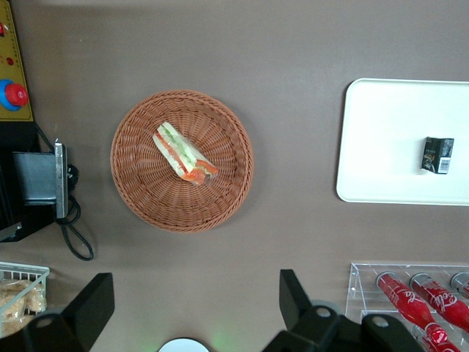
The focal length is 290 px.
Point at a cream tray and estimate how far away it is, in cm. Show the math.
Pixel: (381, 162)
Opposite edges: (402, 203), (406, 80)
Size in pixels = sqrt((406 - 402)**2 + (203 - 80)**2) = 123 px
Physical size ~ 26.8 cm
Depth = focal length * physical size / size in pixels = 290 * 26.8 / 123 = 63.2 cm
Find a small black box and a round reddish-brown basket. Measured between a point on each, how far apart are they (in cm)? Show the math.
Small black box: pixel (438, 155), depth ~ 57.7 cm
Round reddish-brown basket: pixel (146, 198), depth ~ 62.9 cm
Offset across the image ~ 61.8 cm
Depth offset = 62.9 - 57.7 = 5.2 cm
Total distance = sqrt(offset across the image**2 + depth offset**2) = sqrt(61.8**2 + 5.2**2) = 62.0 cm
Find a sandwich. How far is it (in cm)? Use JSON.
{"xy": [185, 154], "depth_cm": 52.5}
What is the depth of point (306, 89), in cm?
59.8
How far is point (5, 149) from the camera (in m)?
0.538
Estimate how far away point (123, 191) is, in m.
0.597
